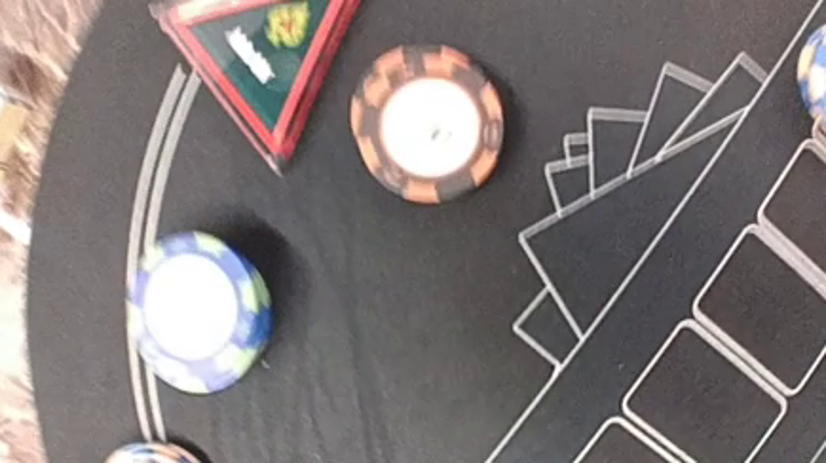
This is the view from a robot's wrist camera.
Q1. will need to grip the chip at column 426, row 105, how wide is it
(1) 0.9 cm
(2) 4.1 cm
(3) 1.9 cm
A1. (2)

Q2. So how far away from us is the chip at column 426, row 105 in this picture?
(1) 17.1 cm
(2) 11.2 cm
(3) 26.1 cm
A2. (1)

